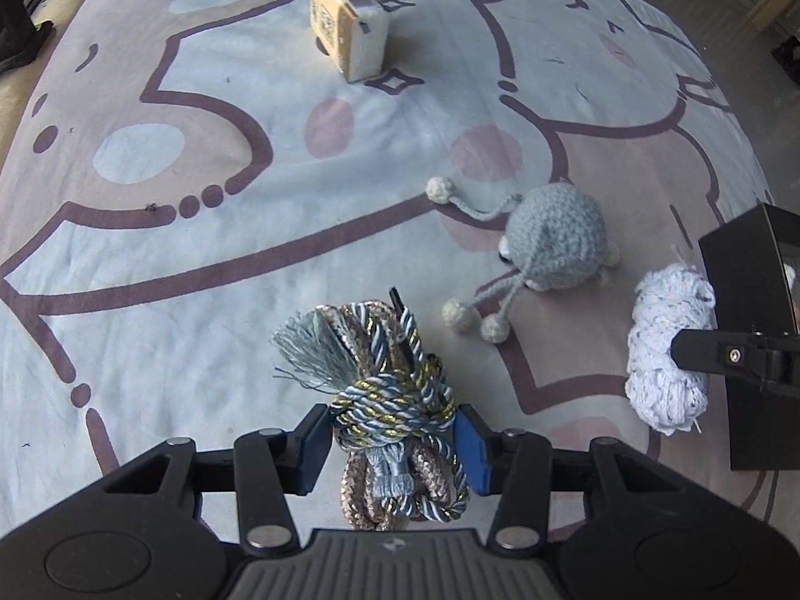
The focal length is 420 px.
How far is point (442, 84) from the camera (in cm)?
24.4
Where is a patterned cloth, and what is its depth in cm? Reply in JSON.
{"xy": [198, 184], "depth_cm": 20.3}
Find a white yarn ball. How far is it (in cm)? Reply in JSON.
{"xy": [457, 316], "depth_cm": 19.2}
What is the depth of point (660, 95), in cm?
29.5
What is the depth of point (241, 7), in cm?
24.4
